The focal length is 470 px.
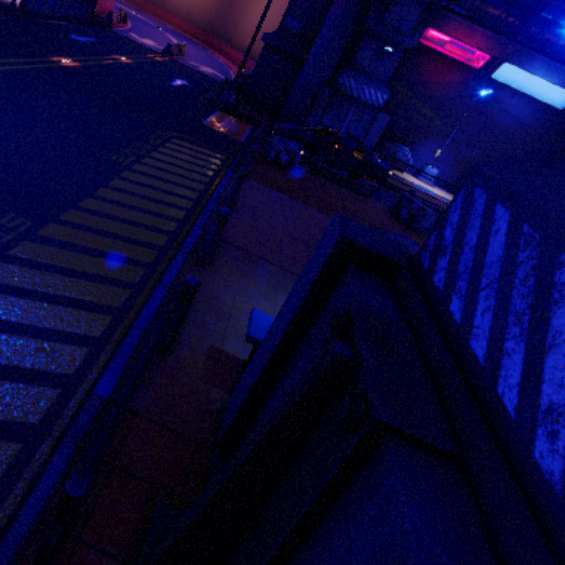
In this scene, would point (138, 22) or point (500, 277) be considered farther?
point (138, 22)

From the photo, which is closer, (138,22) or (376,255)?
(376,255)

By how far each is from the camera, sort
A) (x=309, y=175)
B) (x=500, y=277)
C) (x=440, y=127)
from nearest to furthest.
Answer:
(x=500, y=277)
(x=309, y=175)
(x=440, y=127)

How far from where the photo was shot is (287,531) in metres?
2.75

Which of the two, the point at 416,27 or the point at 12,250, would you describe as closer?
the point at 12,250

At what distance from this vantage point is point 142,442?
4.78m

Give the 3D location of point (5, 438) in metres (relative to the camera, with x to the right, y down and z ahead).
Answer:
(-2.54, 1.40, 4.27)

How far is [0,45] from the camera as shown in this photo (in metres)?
14.5

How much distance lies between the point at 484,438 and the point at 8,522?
11.7ft

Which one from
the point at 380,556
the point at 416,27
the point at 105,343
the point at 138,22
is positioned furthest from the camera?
the point at 138,22

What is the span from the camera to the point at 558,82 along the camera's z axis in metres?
26.9

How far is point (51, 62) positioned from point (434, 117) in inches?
876

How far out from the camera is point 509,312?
9.01ft

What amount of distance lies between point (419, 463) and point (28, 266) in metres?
5.76

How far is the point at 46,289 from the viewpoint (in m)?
6.05

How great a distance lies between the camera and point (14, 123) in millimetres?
9748

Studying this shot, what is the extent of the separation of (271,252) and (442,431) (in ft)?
25.4

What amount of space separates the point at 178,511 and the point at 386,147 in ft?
88.0

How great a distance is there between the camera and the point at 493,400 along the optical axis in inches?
103

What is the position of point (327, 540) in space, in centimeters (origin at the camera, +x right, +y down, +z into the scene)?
(19, 119, 251)

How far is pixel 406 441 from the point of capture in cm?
239

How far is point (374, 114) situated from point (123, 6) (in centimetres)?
4323

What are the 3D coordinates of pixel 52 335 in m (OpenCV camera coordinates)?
(-2.76, 0.61, 5.50)
